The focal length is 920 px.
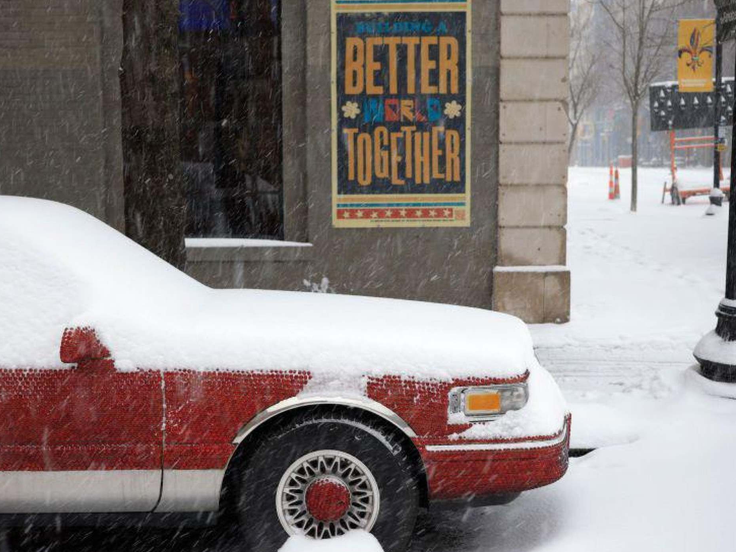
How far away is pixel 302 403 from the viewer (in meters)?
3.90

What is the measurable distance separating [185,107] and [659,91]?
16.6 metres

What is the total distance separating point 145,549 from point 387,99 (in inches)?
232

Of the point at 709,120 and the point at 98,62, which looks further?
the point at 709,120

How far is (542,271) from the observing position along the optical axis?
367 inches

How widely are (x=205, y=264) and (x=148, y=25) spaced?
3360mm

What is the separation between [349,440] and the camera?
3.94m

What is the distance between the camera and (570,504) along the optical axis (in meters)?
4.77

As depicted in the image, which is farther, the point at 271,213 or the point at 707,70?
the point at 707,70

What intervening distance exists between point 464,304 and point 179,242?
3.73m

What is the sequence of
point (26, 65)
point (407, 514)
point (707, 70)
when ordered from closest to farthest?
point (407, 514), point (26, 65), point (707, 70)

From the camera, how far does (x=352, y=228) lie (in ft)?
30.9

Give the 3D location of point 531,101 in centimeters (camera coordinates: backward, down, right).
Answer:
(-928, -174, 163)

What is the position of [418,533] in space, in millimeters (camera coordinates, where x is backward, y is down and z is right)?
(-4587, 1274, 248)

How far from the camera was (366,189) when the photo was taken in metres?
9.38

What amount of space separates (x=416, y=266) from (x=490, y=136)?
1.51 metres

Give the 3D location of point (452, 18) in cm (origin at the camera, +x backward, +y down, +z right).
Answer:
(-923, -257, 84)

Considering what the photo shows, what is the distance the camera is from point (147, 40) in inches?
259

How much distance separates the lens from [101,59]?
9.13m

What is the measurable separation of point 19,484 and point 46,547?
2.35ft

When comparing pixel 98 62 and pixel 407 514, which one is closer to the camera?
pixel 407 514

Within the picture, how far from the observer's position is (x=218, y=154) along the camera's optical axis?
9.96 metres

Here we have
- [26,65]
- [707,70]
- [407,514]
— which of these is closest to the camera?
[407,514]
